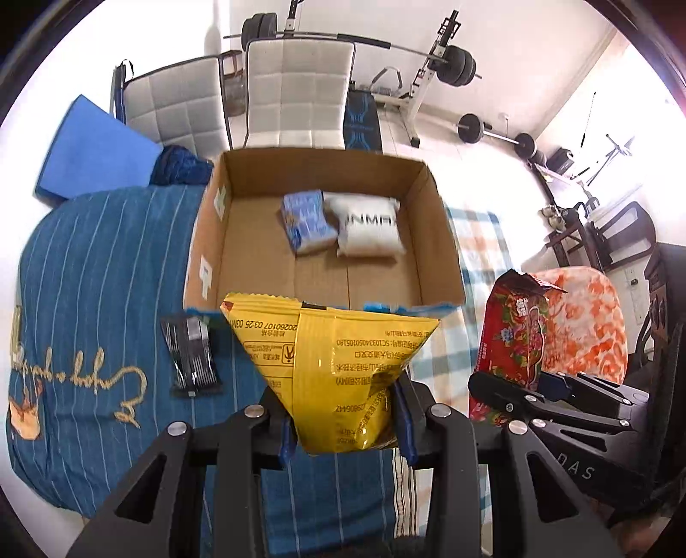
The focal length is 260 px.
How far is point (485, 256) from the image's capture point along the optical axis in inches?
18.40

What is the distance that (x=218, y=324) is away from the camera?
1.017 feet

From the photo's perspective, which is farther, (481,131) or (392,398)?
(481,131)

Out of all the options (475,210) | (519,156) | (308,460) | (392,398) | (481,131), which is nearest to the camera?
(392,398)

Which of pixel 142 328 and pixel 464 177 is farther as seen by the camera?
pixel 464 177

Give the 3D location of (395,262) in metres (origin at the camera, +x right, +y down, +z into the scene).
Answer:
(0.081, -0.049, 0.420)

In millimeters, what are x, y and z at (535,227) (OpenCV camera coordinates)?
(1521, -515, 1655)

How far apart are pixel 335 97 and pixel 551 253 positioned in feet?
6.270

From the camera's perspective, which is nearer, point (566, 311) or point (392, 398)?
point (392, 398)

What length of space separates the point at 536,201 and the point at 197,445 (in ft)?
8.608

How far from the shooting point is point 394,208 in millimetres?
401

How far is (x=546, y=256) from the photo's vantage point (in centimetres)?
156.7

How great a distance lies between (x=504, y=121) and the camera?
5.925 ft

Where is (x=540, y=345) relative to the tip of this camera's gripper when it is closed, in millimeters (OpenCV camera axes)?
(131, 1, 8)

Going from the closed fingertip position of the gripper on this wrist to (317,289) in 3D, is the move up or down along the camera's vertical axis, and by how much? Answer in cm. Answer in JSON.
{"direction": "up", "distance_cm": 3.9}

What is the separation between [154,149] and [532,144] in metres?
2.955

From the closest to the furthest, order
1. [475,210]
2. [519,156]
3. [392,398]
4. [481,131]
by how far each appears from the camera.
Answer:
[392,398]
[475,210]
[481,131]
[519,156]

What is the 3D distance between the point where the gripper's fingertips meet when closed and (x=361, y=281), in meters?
0.274

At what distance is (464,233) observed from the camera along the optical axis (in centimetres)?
47.6

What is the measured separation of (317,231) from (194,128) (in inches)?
28.82

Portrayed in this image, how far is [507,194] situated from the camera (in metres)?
1.700

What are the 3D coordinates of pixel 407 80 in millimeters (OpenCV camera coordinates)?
(472, -1619, 1486)

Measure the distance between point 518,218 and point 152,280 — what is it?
2134 millimetres

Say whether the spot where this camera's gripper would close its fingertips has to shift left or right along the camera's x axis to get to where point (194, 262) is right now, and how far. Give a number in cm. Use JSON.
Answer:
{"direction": "left", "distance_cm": 17.4}

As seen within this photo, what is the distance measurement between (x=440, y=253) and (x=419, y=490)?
14.22 inches

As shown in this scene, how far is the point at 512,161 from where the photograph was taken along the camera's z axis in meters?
1.951

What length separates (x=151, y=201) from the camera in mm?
371
